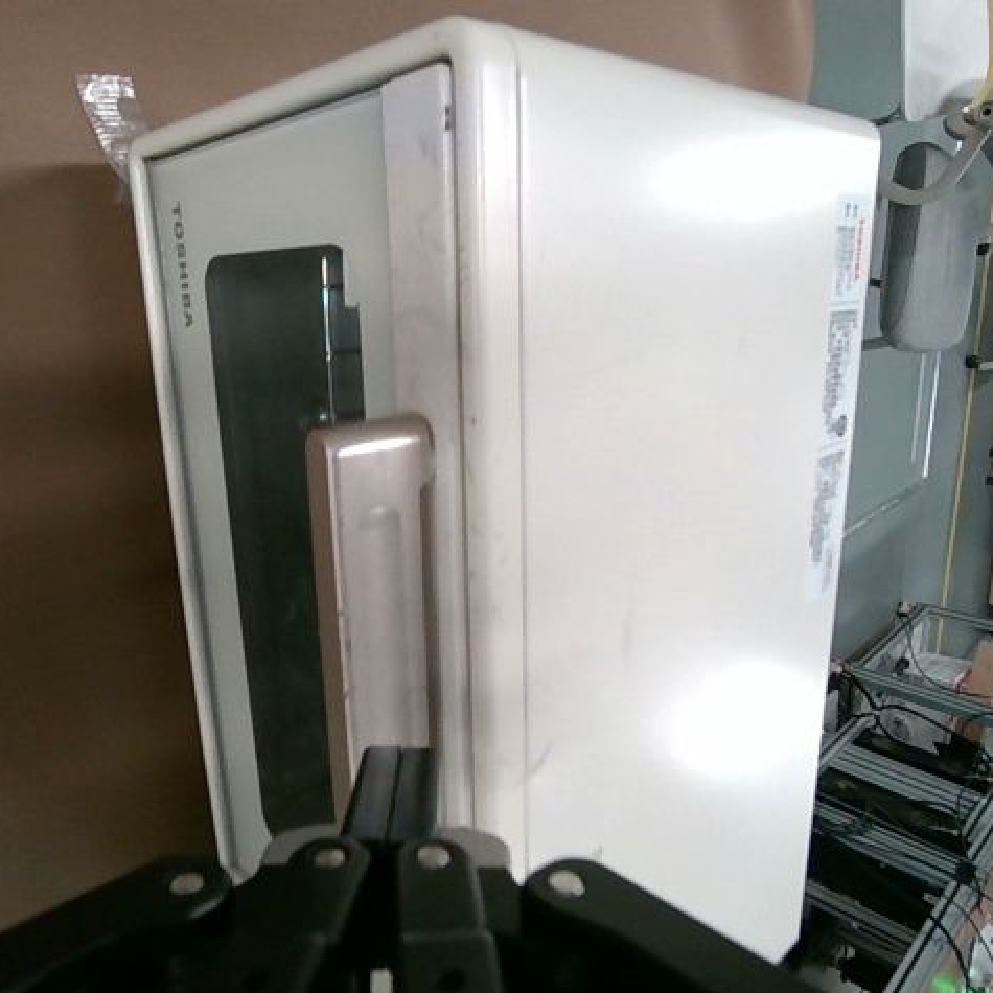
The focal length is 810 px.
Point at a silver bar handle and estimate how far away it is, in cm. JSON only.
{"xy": [366, 469], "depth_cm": 17.5}
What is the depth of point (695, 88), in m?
0.20
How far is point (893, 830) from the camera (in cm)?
210.7
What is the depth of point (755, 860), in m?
0.32
